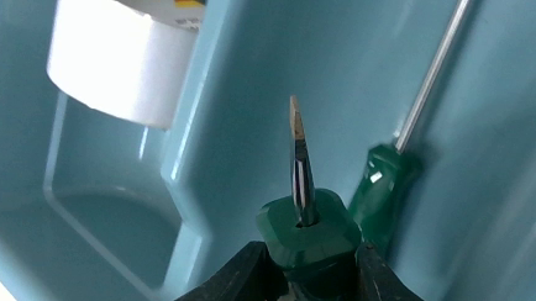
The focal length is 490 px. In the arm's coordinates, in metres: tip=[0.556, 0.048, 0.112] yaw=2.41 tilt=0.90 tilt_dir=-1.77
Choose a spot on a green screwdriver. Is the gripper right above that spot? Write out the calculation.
Green screwdriver: pixel (306, 232)
Going straight down, the gripper lands at: (405, 220)
Gap right in the picture ≈ 0.008 m, after correcting for the viewing angle (in raw pixels, the point is left of the landing spot)
Gap up in the picture ≈ 0.010 m, after correcting for the viewing angle (in raw pixels, the point is below the landing spot)
Picture right, in the arm's axes = (cos(yaw), sin(yaw)) = (cos(2.41), sin(2.41)) = (-0.744, 0.668)
Picture up, in the arm's axes = (-sin(yaw), cos(yaw)) = (-0.668, -0.744)
Move = gap right × picture right + gap up × picture up = 0.008 × (-0.744, 0.668) + 0.010 × (-0.668, -0.744) = (-0.013, -0.002) m
Target = tip + move = (0.556, 0.048) + (-0.013, -0.002) = (0.543, 0.046) m
Length of the move = √((-0.013)² + (-0.002)²) = 0.013 m
Lined up (within 0.02 m)? 0.013 < 0.02, so yes
